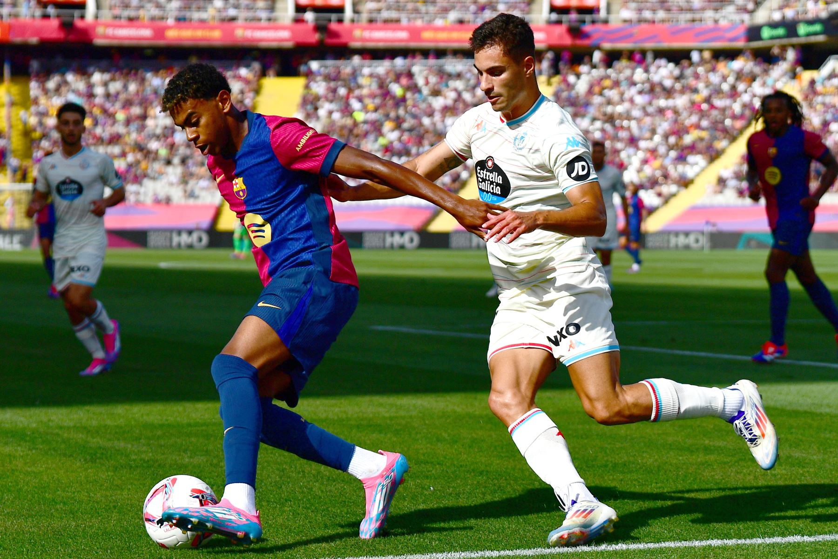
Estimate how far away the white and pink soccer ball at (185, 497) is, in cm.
857.8
